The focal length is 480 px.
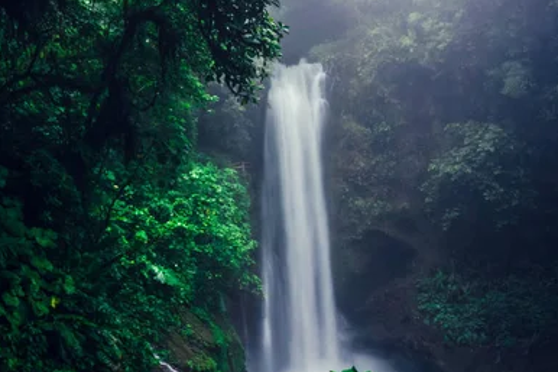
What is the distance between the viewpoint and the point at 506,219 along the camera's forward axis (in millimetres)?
18220

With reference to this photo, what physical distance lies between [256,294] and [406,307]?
670 centimetres

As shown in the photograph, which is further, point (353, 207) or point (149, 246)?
point (353, 207)

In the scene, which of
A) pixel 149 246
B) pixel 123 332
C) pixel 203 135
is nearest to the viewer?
pixel 123 332

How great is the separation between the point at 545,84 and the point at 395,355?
41.6ft

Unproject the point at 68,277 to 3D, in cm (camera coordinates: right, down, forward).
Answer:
(-213, 93, 509)

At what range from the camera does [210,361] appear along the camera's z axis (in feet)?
33.5

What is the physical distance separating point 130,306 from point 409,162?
1664cm

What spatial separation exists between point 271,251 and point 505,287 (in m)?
9.85

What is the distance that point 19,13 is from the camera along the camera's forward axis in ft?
19.4

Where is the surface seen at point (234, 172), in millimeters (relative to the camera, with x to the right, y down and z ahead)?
(-1522, -452, 17250)

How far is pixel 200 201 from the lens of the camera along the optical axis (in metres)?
11.2

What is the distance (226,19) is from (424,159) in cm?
1681

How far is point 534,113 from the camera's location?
62.6 feet

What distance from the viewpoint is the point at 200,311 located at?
12.4m

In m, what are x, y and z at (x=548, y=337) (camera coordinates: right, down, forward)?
(9.51, 5.35, 16.31)

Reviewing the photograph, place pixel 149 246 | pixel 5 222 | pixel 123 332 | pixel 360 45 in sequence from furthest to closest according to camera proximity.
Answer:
pixel 360 45 > pixel 149 246 > pixel 123 332 > pixel 5 222

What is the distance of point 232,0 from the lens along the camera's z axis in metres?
6.81

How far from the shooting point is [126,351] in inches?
271

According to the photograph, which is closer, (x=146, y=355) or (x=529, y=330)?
(x=146, y=355)

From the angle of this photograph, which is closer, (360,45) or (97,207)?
(97,207)

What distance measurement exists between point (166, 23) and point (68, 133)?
200cm

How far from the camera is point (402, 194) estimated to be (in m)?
21.8
